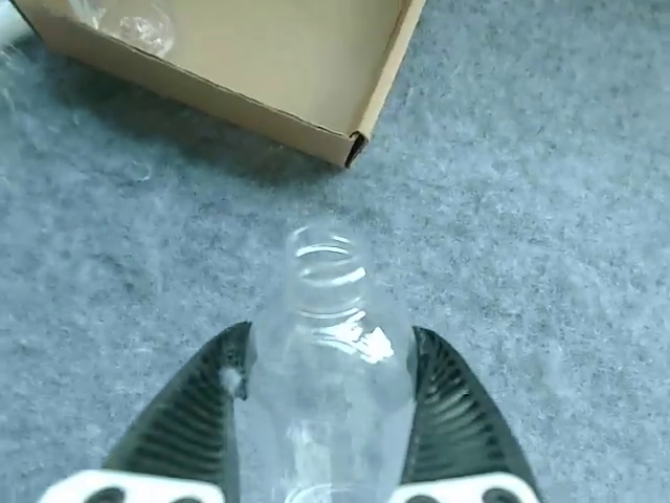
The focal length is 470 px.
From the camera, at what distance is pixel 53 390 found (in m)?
0.19

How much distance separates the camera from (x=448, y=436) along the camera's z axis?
0.09 metres

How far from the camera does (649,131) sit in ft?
0.84

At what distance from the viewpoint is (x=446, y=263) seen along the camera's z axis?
0.741 ft

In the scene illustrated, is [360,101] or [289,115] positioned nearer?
[289,115]

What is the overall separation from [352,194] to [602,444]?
167 millimetres

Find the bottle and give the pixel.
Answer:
(330, 357)

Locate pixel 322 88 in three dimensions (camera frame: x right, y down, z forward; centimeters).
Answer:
(-1.2, -7.9, 23.0)

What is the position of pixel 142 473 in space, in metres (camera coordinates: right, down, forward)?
(-0.033, 0.036, 0.076)

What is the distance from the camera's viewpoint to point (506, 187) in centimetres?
23.7

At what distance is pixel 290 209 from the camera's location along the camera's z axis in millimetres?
219

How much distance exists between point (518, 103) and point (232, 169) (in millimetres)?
150

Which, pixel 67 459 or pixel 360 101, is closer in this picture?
pixel 67 459

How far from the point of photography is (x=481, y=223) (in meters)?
0.23

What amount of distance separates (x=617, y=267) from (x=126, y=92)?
251 mm

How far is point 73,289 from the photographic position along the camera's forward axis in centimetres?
20.0

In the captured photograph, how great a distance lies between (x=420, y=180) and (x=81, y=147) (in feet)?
0.51

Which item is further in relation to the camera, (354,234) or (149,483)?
(354,234)
